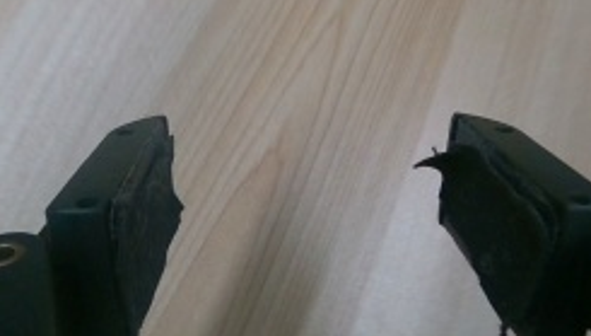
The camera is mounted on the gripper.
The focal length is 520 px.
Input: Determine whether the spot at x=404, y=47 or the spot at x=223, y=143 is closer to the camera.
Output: the spot at x=223, y=143
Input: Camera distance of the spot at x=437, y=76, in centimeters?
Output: about 17.2 centimetres
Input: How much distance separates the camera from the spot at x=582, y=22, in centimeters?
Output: about 19.0 centimetres
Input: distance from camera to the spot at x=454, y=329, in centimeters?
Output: about 14.7 centimetres
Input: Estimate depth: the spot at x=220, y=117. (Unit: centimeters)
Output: about 15.2 centimetres
